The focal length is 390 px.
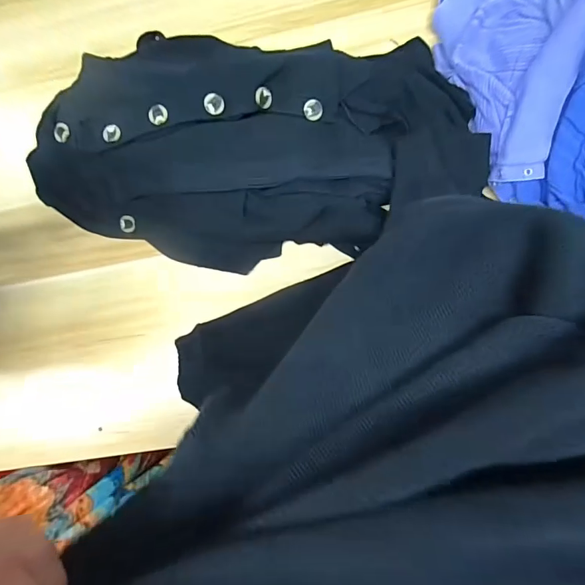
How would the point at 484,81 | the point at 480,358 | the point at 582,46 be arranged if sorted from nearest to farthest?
the point at 480,358 → the point at 582,46 → the point at 484,81

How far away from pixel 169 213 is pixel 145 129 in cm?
12.2

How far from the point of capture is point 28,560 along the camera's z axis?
15.3cm

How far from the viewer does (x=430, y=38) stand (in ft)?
2.071

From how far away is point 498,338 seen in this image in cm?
19.2

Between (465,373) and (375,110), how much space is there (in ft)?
1.602

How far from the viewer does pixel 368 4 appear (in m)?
0.653

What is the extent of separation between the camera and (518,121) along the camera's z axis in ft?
1.726

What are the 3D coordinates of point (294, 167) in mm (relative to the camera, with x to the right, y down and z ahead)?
(2, -178, 554)

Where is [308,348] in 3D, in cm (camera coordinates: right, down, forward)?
(1.0, 3.4, 23.8)

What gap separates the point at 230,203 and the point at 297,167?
0.109m

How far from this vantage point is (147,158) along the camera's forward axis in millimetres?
572

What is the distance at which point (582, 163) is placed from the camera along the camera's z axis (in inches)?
19.76

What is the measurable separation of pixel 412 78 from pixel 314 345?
0.496m

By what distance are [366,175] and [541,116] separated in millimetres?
237

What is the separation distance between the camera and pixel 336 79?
1.820ft

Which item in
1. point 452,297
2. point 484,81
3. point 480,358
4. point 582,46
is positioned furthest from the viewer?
point 484,81

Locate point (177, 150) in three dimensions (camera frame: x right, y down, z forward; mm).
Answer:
(-165, -204, 557)

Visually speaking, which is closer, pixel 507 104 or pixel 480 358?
pixel 480 358

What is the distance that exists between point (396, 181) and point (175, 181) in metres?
0.322

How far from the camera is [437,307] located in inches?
8.74
